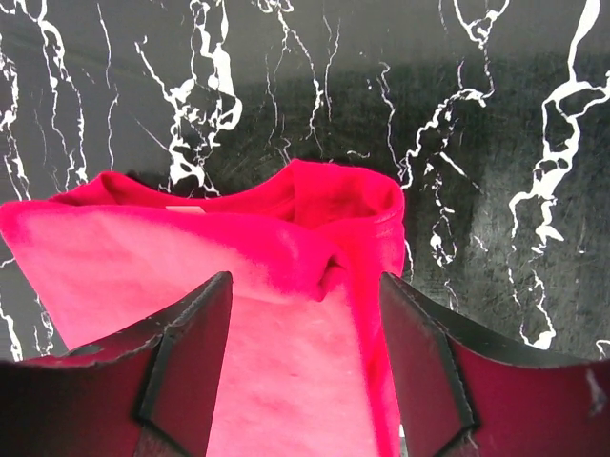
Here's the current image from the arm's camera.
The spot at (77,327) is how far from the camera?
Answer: 27.0 cm.
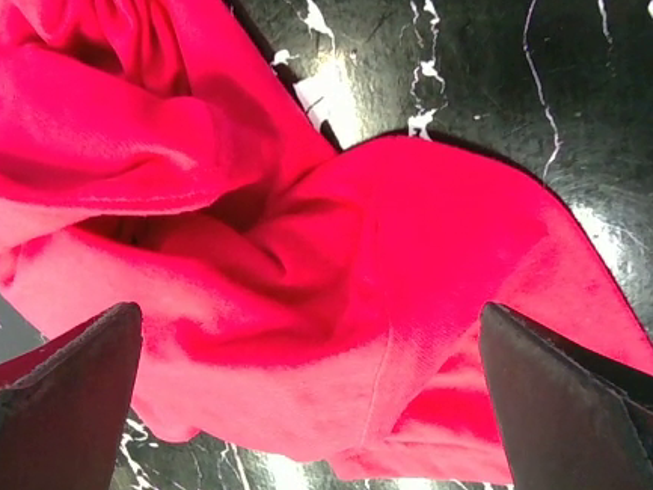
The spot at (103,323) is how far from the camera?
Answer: 12.7 cm.
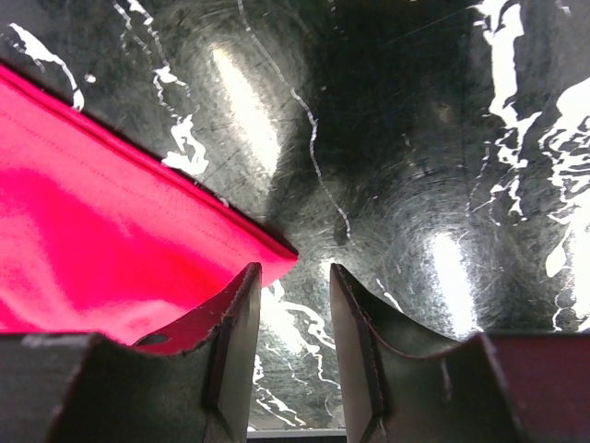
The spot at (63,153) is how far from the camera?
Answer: 14.0 cm.
